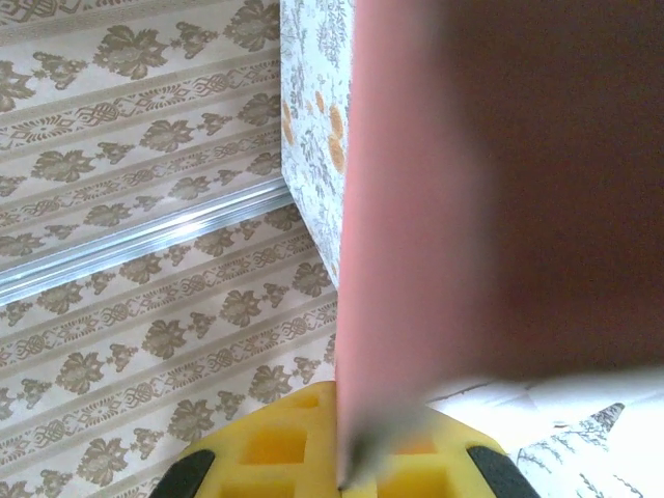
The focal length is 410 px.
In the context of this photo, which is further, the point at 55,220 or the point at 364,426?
the point at 55,220

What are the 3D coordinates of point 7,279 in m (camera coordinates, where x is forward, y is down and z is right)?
(0.654, 0.051, -0.535)

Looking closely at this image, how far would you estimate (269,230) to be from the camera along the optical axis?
30.28 inches

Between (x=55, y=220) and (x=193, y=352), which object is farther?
(x=193, y=352)

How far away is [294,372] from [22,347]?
1.453 ft

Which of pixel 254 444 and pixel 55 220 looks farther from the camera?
pixel 55 220

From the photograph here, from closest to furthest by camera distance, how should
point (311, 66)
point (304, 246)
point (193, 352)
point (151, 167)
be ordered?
point (311, 66) < point (151, 167) < point (193, 352) < point (304, 246)

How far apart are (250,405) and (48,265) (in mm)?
412

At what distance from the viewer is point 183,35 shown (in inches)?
16.69

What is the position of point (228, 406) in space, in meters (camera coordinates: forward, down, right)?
(0.655, 0.256, -0.173)

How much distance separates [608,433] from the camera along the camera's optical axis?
203 mm

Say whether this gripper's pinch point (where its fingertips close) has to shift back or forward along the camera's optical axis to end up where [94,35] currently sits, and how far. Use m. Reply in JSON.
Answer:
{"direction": "forward", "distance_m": 0.291}

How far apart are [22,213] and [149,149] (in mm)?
200

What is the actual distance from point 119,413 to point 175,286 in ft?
0.711

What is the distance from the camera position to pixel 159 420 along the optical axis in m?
0.636

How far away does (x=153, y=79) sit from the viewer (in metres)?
0.456

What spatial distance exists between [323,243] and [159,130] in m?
0.276

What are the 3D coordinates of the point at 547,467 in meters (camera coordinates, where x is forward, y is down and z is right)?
(0.267, 0.146, 0.142)

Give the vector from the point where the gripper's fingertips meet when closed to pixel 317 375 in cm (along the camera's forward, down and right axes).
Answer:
(59.5, 17.9, -3.0)

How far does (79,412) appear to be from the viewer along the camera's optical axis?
2.061 ft

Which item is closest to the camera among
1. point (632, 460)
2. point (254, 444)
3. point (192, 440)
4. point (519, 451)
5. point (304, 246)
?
point (254, 444)

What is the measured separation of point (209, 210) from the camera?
2.419 ft

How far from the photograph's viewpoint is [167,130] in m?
0.538

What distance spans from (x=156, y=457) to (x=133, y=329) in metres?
0.205

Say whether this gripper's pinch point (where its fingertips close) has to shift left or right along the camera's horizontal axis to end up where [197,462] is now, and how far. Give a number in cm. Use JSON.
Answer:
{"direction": "left", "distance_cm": 2.2}

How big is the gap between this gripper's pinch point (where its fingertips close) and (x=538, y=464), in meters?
0.256

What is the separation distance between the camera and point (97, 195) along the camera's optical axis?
0.593 metres
